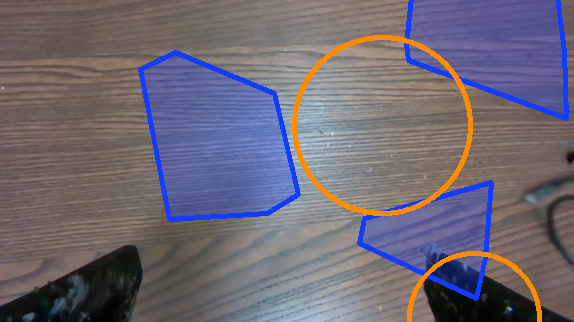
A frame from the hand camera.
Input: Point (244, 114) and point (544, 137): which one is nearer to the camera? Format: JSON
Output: {"value": "point (244, 114)"}
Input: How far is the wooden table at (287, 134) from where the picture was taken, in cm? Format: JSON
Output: {"value_cm": 26.1}
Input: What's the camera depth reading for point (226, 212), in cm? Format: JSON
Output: {"value_cm": 24.9}
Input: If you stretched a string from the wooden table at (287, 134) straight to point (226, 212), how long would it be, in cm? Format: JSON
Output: {"value_cm": 8.6}
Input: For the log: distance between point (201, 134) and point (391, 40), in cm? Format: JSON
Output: {"value_cm": 20.1}
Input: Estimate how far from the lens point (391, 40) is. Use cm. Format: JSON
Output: {"value_cm": 28.1}
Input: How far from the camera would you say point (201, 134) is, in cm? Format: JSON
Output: {"value_cm": 25.1}
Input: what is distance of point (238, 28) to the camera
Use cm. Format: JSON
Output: {"value_cm": 26.3}
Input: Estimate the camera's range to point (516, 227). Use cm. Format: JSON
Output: {"value_cm": 28.4}
